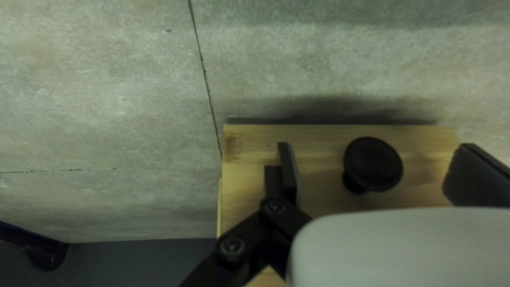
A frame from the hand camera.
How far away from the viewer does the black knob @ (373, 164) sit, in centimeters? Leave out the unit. 15.5
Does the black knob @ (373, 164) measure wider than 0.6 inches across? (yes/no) Yes
